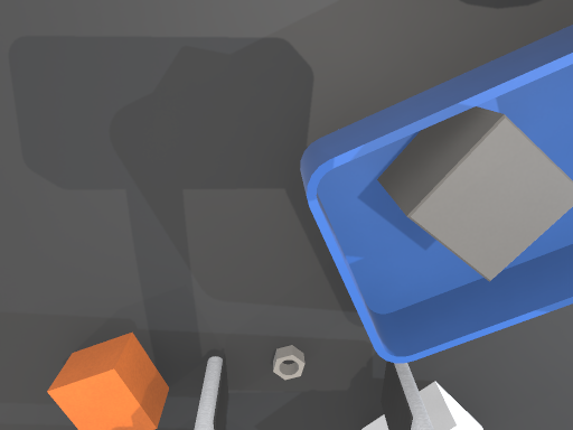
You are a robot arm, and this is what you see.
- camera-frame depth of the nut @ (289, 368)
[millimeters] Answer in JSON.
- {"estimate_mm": 138}
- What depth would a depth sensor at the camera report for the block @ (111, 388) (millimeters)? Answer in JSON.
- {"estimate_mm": 120}
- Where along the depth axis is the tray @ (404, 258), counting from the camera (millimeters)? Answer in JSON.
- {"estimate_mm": 122}
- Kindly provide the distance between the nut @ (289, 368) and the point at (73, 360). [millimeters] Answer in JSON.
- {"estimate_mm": 71}
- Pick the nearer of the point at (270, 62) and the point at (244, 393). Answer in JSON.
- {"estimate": "point at (270, 62)"}
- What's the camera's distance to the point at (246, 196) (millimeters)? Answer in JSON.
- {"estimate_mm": 116}
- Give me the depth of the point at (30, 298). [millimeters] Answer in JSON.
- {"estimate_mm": 126}
